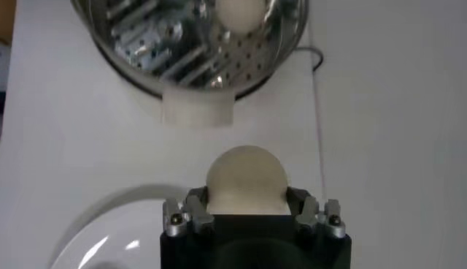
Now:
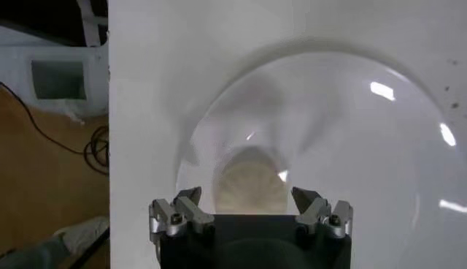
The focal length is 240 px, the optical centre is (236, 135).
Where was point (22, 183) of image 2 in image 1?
out of view
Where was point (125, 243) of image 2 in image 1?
out of view
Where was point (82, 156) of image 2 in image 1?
out of view
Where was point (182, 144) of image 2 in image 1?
out of view
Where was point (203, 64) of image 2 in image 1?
[68, 217]
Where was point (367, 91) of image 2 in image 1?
hidden
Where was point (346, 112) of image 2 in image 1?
hidden
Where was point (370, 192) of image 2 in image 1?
out of view
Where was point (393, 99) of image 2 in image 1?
hidden
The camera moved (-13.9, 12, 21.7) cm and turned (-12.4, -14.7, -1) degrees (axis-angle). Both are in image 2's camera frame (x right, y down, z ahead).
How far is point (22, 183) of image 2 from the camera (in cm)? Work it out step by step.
Match in image 1: out of view, so can't triangulate
Estimated depth ≈ 96.8 cm
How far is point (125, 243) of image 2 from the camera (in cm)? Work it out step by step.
Match in image 1: out of view, so can't triangulate
Estimated depth ≈ 27.9 cm
